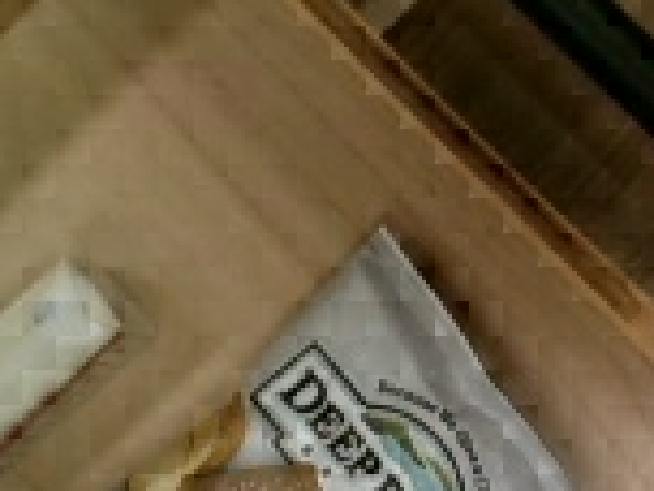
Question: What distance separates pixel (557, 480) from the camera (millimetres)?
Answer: 414 millimetres.

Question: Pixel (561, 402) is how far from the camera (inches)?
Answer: 17.0 inches.

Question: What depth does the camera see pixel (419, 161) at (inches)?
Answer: 17.9 inches.

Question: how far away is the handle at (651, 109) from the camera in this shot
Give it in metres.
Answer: 0.380 metres.

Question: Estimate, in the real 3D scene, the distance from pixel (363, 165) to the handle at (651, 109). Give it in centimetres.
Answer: 11.4 centimetres.

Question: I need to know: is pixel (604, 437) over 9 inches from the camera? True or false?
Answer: True.

